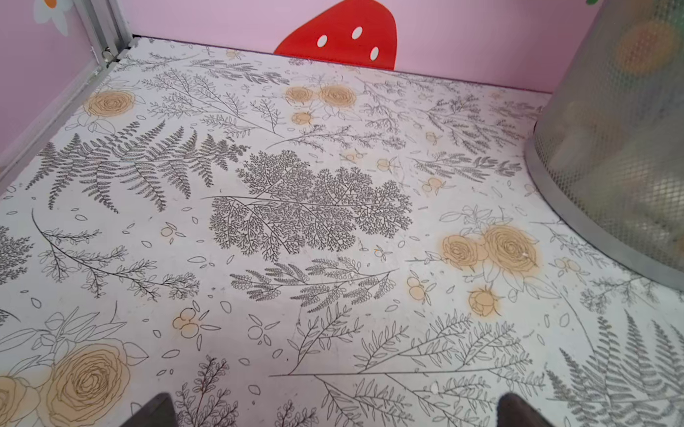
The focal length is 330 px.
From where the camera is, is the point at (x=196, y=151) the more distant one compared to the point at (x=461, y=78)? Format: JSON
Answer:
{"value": false}
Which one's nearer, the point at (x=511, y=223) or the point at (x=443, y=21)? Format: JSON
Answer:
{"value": "point at (x=511, y=223)"}
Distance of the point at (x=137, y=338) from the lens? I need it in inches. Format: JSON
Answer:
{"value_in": 7.1}
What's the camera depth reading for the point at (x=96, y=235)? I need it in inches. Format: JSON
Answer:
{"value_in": 8.6}
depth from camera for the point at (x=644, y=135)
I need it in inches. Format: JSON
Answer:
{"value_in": 8.4}
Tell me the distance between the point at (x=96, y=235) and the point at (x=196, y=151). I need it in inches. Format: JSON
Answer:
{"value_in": 3.8}
